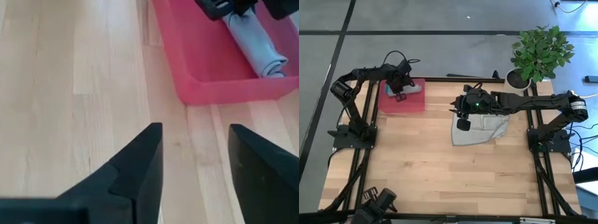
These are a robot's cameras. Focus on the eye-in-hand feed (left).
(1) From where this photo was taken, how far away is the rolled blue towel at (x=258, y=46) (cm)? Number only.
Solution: 41.9
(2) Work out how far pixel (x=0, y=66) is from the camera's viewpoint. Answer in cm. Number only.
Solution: 37.7
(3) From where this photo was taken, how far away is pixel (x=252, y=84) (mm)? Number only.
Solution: 367
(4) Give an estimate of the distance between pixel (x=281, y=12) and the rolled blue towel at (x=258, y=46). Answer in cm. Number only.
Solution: 7.4
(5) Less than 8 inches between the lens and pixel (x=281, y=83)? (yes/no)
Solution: No
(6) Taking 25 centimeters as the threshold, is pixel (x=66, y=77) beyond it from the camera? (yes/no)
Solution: Yes
